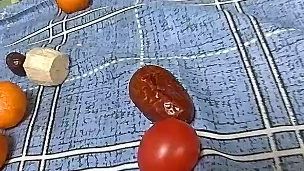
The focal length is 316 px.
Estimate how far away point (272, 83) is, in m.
0.178
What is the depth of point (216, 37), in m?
0.213
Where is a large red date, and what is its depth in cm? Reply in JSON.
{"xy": [161, 94], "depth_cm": 16.9}
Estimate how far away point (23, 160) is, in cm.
19.9
